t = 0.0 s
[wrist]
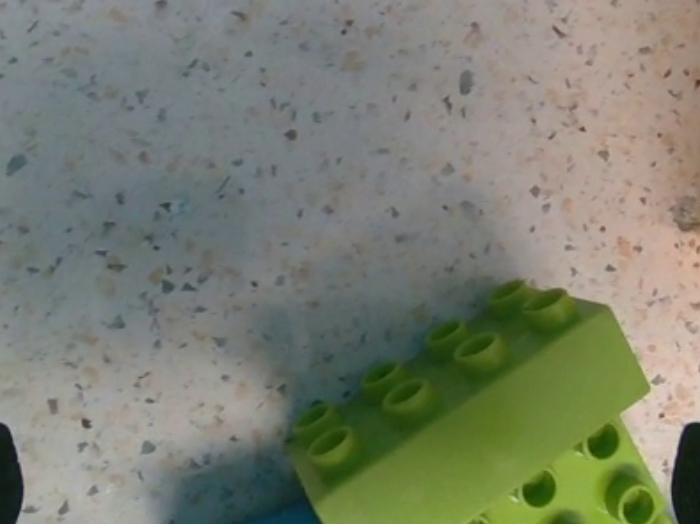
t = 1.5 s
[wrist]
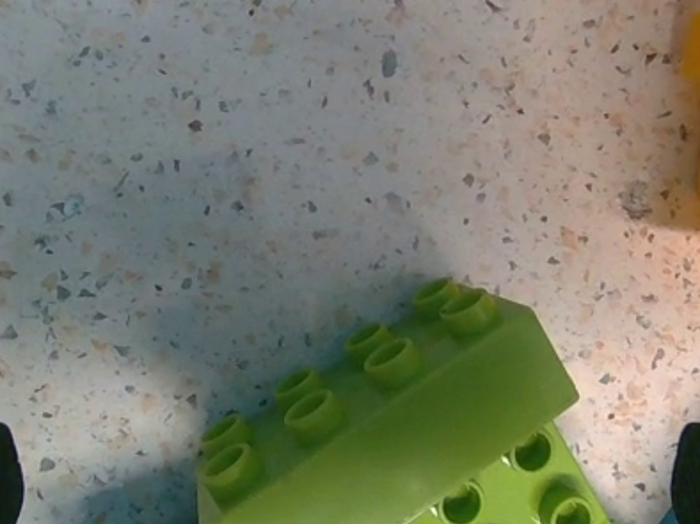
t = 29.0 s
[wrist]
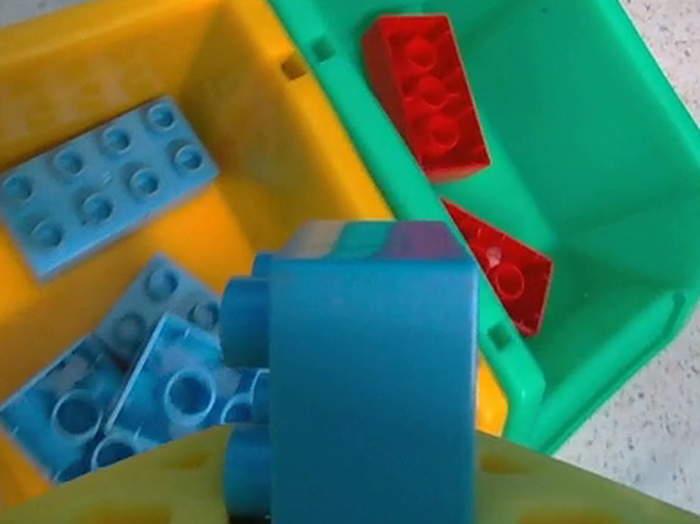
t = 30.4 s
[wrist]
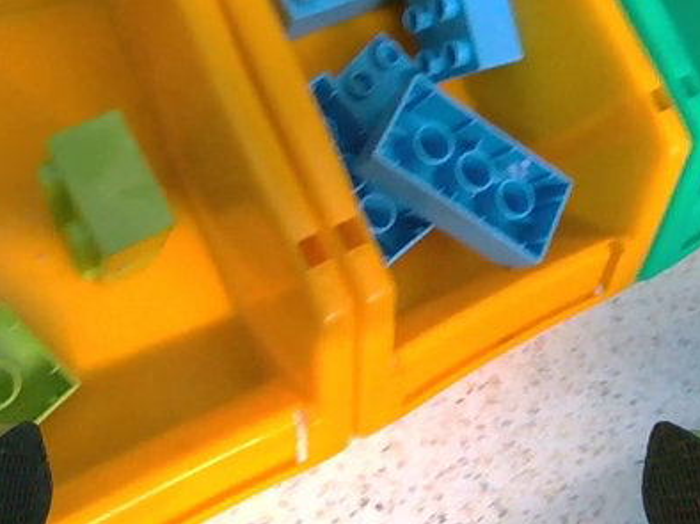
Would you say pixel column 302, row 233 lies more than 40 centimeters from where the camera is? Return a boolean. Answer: False
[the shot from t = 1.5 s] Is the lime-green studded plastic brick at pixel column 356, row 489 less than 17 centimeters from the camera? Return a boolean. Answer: True
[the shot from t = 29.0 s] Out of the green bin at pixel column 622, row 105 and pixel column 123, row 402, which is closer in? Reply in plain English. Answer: Looking at the green bin at pixel column 622, row 105 and pixel column 123, row 402, what sits nearer the lens is pixel column 123, row 402.
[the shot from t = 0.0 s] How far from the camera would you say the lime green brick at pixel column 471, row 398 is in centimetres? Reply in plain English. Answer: The camera's distance to the lime green brick at pixel column 471, row 398 comes out to 12.3 centimeters.
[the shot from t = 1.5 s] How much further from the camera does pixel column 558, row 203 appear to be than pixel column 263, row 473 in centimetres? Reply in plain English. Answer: Subtracting the depth of pixel column 263, row 473 from that of pixel column 558, row 203 gives 3.8 centimeters.
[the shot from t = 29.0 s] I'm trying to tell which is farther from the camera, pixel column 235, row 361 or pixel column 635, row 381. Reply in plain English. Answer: Between pixel column 235, row 361 and pixel column 635, row 381, the one lying at greater depth is pixel column 635, row 381.
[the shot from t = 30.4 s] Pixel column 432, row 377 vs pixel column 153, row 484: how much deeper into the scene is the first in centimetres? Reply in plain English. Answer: The depth of pixel column 432, row 377 minus the depth of pixel column 153, row 484 comes out to 4.2 centimeters.
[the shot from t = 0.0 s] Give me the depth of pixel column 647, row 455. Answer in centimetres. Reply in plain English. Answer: The distance from the camera to pixel column 647, row 455 is 16.9 centimeters.
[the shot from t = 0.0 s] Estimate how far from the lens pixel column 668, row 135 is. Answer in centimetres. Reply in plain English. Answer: In camera coordinates, pixel column 668, row 135 has a depth of 16.6 centimeters.
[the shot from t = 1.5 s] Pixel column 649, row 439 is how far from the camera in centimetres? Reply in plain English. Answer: The estimated depth of pixel column 649, row 439 from the camera is 16.1 centimeters.
